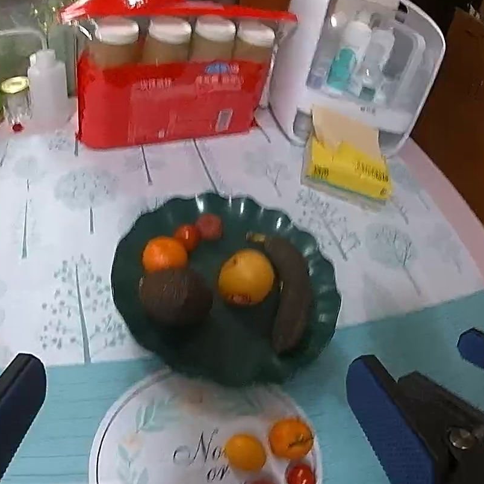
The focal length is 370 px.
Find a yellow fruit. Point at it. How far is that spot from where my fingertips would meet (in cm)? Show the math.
Where the fingertips would meet: pixel (190, 351), depth: about 13.1 cm
Yellow fruit: pixel (245, 279), depth: about 35.1 cm
Ahead = object depth - fingertip depth = 35.1 - 13.1 = 22.0 cm
Right of the fingertips: about 5.2 cm
Down from the fingertips: about -1.1 cm
Distance = sqrt(ahead^2 + right^2 + down^2) = sqrt(22.0^2 + 5.2^2 + (-1.1)^2) = 22.6 cm
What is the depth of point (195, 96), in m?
0.489
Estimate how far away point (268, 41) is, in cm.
45.9
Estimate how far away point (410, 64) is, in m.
0.476
